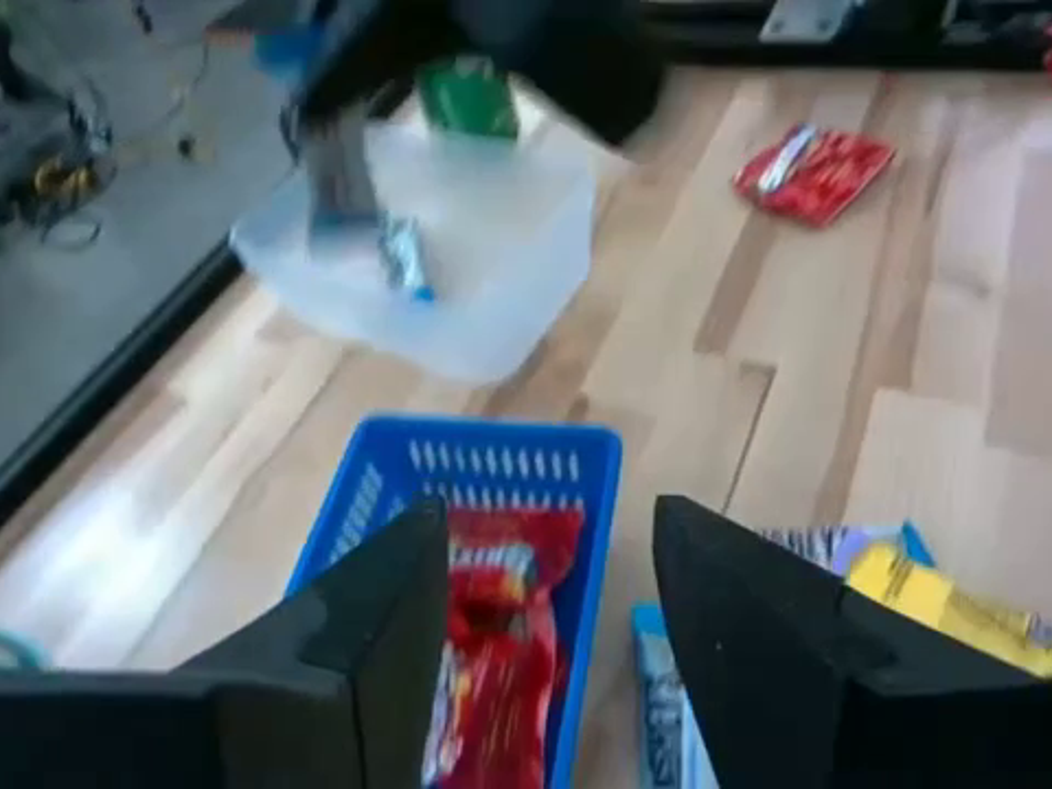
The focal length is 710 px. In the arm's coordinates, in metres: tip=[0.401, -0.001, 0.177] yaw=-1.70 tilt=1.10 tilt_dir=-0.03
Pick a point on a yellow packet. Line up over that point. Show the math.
Yellow packet: at (1011, 634)
Where the gripper would land: below the picture
Gap right in the picture ~ 0.132 m
Gap up in the picture ~ 0.038 m
Picture right, in the arm's axes = (cos(yaw), sin(yaw)) = (cos(-1.70), sin(-1.70)) = (-0.129, -0.992)
Picture up, in the arm's axes = (-sin(yaw), cos(yaw)) = (0.992, -0.129)
Move = gap right * picture right + gap up * picture up = 0.132 * (-0.129, -0.992) + 0.038 * (0.992, -0.129) = (0.021, -0.136) m
Target = tip + move = (0.401, -0.001) + (0.021, -0.136) = (0.422, -0.137) m
Length of the move = sqrt(0.021**2 + (-0.136)**2) = 0.138 m
Already lined up (within 0.02 m)? 0.138 >= 0.02, so no
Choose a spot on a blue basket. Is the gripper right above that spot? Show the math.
Blue basket: at (494, 463)
Where the gripper would land: below the picture
Gap right in the picture ~ -0.034 m
Gap up in the picture ~ 0.122 m
Picture right, in the arm's axes = (cos(yaw), sin(yaw)) = (cos(-1.70), sin(-1.70)) = (-0.129, -0.992)
Picture up, in the arm's axes = (-sin(yaw), cos(yaw)) = (0.992, -0.129)
Move = gap right * picture right + gap up * picture up = -0.034 * (-0.129, -0.992) + 0.122 * (0.992, -0.129) = (0.125, 0.018) m
Target = tip + move = (0.401, -0.001) + (0.125, 0.018) = (0.526, 0.017) m
Length of the move = sqrt(0.125**2 + 0.018**2) = 0.126 m
Lined up (within 0.02 m)? 0.126 >= 0.02, so no
